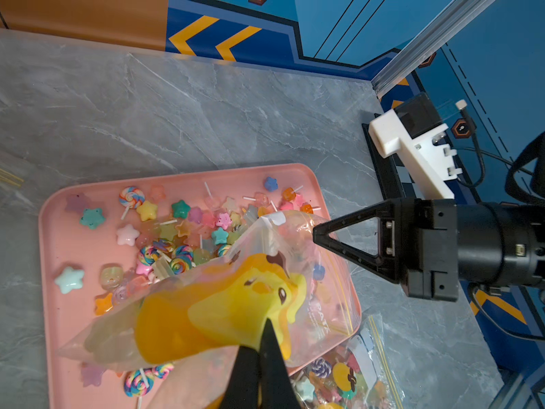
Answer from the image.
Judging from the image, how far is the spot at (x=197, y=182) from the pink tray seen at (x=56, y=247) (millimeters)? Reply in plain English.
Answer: In the real scene, the spot at (x=197, y=182) and the pink tray seen at (x=56, y=247) are separated by 166 mm, point to point.
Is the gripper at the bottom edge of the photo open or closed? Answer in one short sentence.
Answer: The gripper is closed.
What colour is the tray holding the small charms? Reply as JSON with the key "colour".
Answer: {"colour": "pink"}
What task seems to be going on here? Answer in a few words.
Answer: Handling a plastic bag over small charms
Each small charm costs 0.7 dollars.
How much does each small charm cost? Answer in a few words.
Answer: 0.7 dollars
